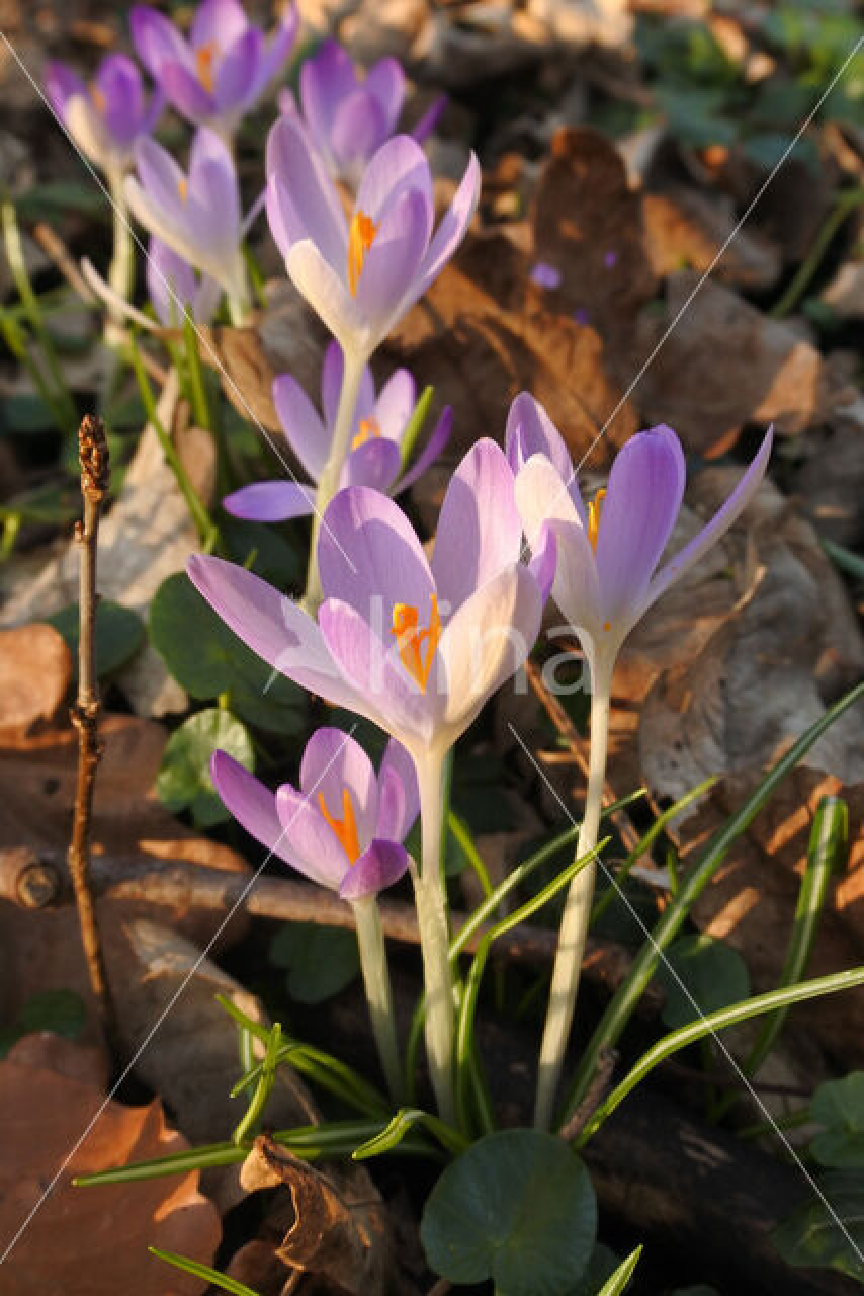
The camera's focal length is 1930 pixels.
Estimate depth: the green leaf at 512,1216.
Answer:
About 32.7 cm
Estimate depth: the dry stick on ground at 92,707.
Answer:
About 33.2 cm
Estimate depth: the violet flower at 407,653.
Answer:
About 29.0 cm
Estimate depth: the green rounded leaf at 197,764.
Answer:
About 40.4 cm
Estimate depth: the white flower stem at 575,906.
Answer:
About 33.1 cm
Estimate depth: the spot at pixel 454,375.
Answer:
About 48.0 cm
